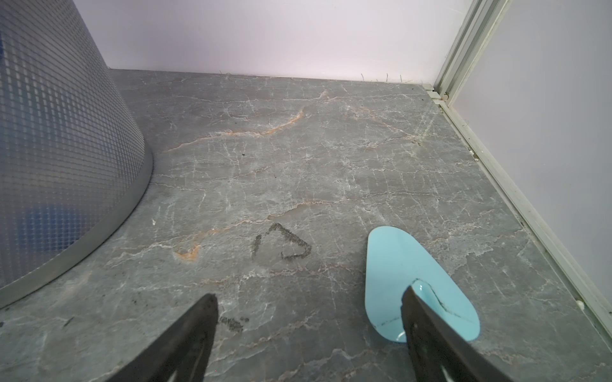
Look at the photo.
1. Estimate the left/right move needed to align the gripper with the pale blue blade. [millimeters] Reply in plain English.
70 millimeters to the right or so.
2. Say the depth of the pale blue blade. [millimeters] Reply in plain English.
Roughly 161 millimeters from the viewpoint.
